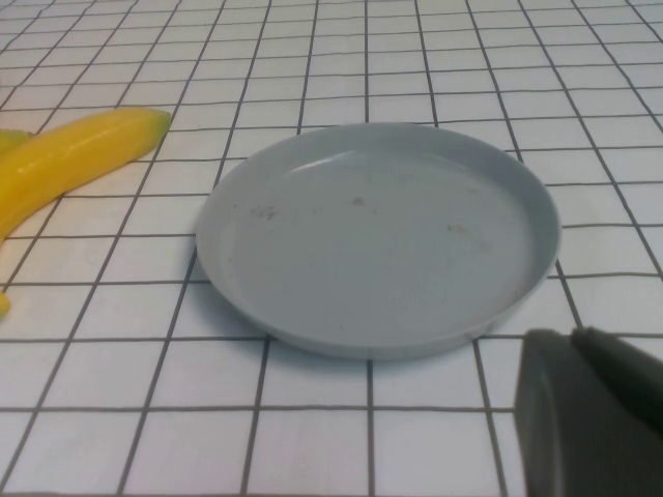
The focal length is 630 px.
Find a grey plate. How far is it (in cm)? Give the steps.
Position in the image: (365, 240)
Edges: (197, 241), (558, 241)
Apparent size = 558 - 197 = 361 px
Physical size ≈ 18.3 cm
Depth = focal length * physical size / apparent size = 630 * 18.3 / 361 = 31.9 cm
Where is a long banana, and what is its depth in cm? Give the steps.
Position in the image: (65, 157)
Edges: (55, 130), (87, 182)
Apparent size = sqrt((87 - 55)^2 + (182 - 130)^2) = 61 px
Physical size ≈ 3.6 cm
Depth = focal length * physical size / apparent size = 630 * 3.6 / 61 = 37.2 cm
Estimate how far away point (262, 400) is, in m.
0.271
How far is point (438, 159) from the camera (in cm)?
39.3
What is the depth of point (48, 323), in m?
0.314
